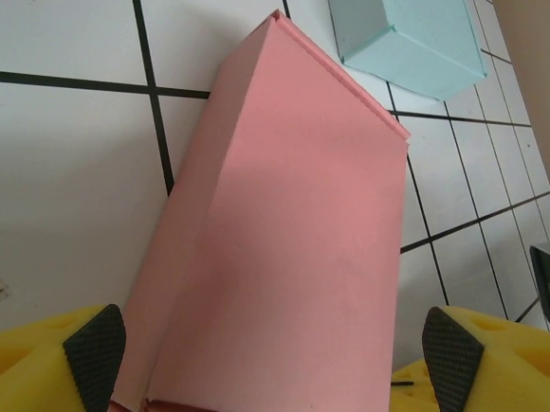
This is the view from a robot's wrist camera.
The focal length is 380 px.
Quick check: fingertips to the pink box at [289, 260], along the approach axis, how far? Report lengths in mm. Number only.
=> 37
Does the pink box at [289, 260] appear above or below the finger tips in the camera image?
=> above
